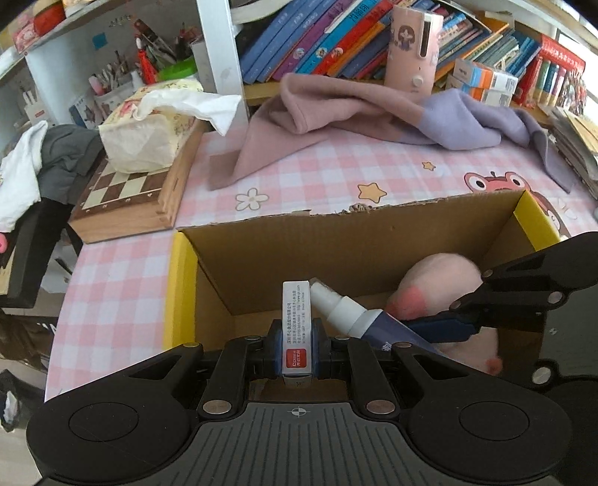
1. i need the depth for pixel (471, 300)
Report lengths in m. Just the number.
0.127
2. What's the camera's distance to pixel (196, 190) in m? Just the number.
0.337
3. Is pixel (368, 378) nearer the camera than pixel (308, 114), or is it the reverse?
pixel (368, 378)
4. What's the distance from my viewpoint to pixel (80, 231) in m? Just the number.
0.276
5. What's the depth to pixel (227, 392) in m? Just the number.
0.064
